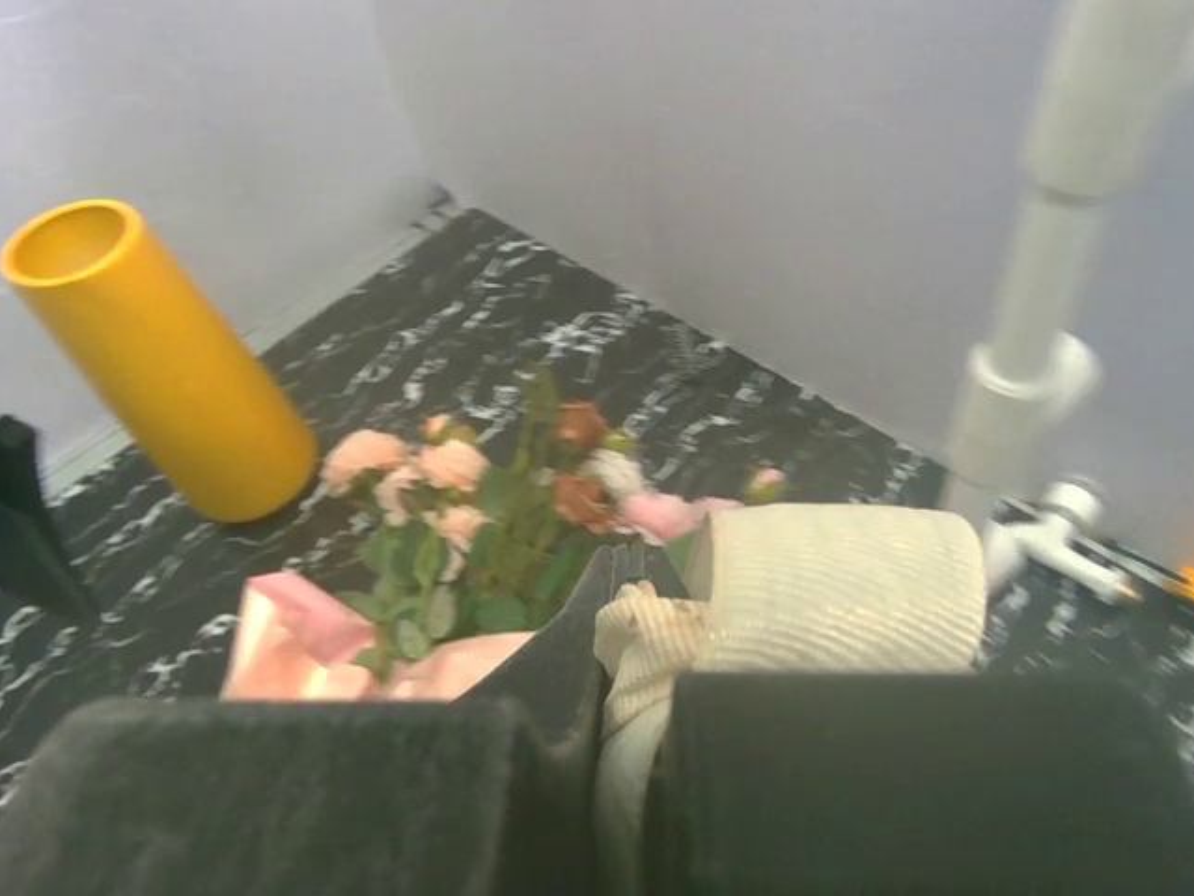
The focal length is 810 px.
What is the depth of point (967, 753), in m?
0.032
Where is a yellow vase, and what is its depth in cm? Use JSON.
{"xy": [181, 381], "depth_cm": 58.9}
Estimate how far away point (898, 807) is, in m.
0.030
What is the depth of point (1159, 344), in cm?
49.9
